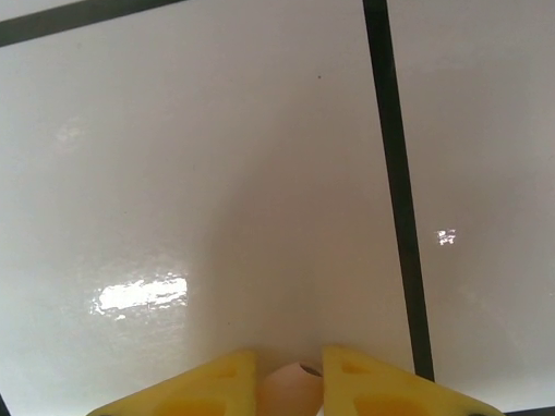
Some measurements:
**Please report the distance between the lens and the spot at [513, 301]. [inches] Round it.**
roughly 3 inches

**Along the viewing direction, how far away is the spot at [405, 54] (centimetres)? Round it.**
roughly 7 centimetres

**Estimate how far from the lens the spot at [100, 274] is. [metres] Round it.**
roughly 0.09 metres

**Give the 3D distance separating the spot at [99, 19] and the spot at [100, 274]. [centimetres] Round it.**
roughly 5 centimetres

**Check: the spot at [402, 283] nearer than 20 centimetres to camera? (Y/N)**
Y

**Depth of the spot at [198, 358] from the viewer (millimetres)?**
roughly 95 millimetres

